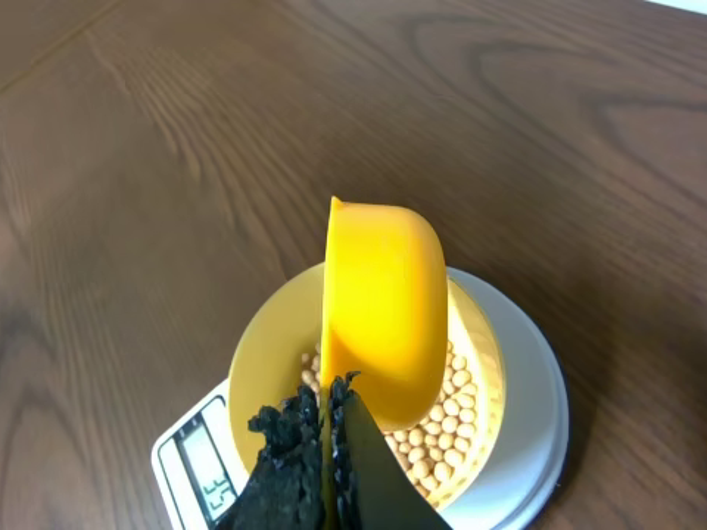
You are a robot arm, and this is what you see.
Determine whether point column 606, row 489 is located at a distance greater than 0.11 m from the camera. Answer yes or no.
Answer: Yes
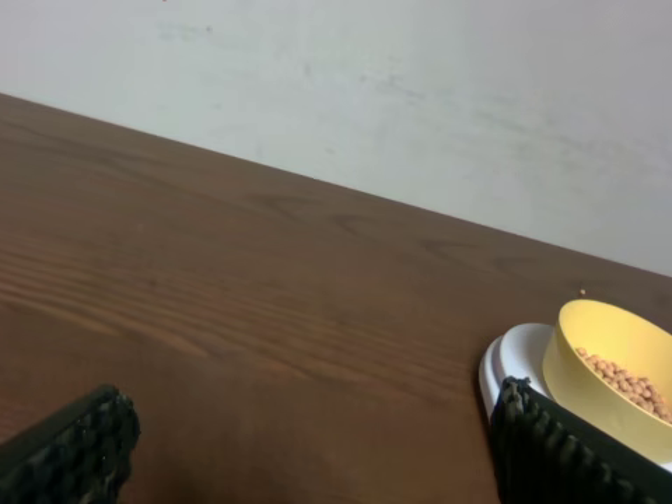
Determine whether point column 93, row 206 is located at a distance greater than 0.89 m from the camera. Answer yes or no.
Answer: No
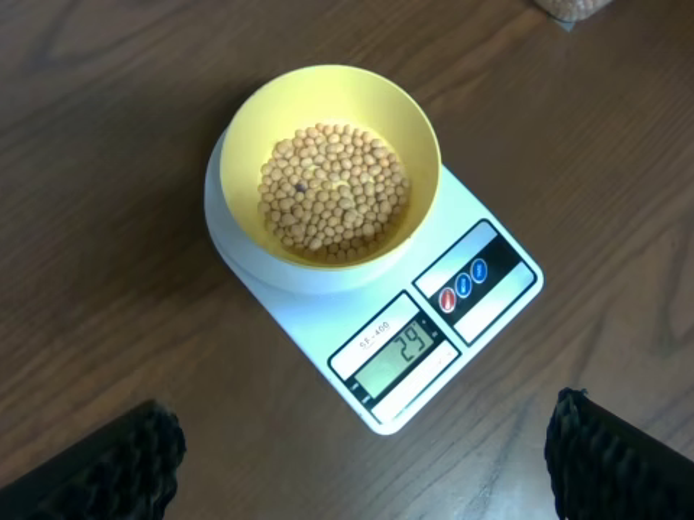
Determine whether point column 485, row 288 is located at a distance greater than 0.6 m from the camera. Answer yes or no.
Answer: No
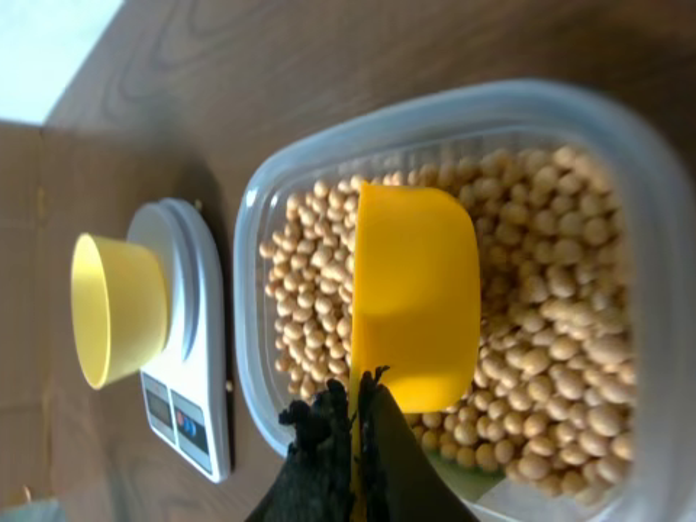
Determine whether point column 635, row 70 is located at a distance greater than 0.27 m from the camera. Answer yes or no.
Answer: No
